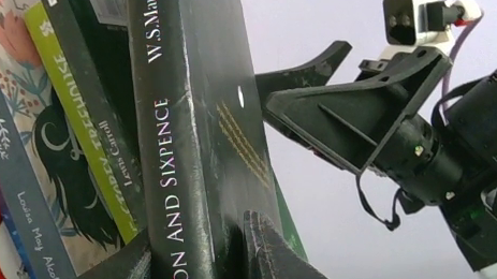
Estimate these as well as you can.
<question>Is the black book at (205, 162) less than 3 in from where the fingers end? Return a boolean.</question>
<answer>true</answer>
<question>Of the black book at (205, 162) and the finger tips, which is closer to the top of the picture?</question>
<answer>the black book at (205, 162)</answer>
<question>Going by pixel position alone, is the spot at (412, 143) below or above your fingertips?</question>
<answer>above</answer>
